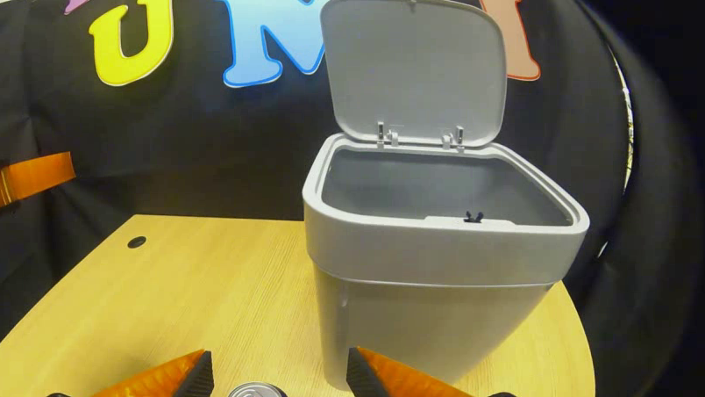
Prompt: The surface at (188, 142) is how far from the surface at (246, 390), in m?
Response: Estimated: 0.567 m.

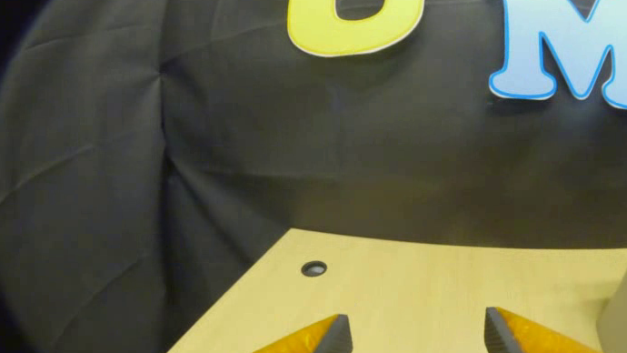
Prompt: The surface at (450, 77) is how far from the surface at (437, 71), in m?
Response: Estimated: 0.027 m.

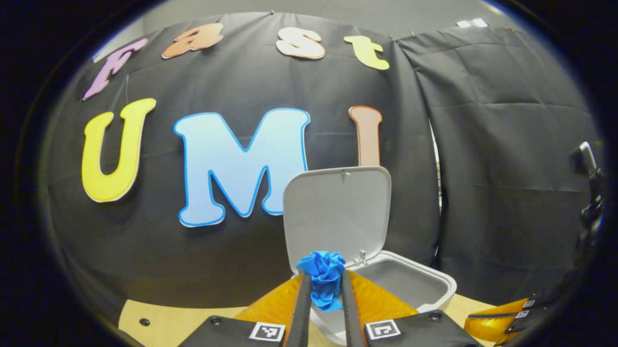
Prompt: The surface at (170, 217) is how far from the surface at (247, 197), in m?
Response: Estimated: 0.228 m.

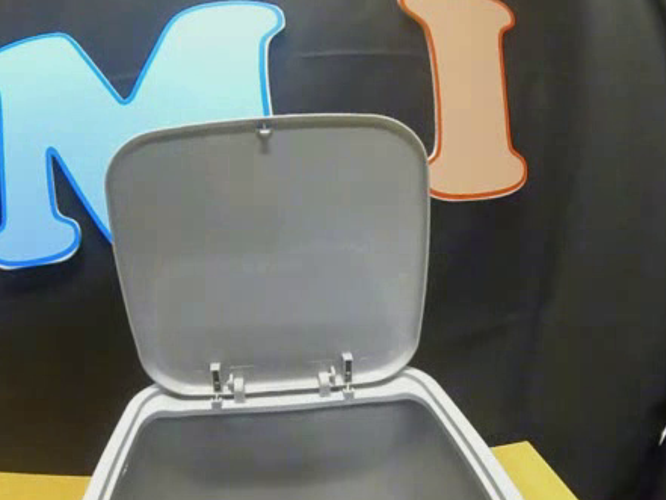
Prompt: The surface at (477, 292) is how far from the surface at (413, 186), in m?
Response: Estimated: 0.342 m.

